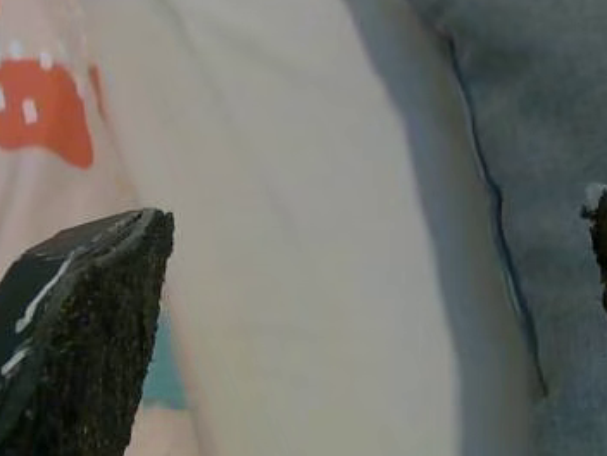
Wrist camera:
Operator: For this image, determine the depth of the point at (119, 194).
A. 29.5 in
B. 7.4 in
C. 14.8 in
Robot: C.
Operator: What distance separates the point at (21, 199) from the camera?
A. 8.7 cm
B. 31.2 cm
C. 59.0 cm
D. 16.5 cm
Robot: B.
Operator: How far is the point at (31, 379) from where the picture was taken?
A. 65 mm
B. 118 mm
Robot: A.
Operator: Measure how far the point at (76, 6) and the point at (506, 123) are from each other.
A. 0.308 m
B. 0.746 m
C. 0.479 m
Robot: A.
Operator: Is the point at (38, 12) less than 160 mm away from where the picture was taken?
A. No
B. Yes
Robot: A.
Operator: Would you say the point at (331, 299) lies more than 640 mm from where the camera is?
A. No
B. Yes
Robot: A.
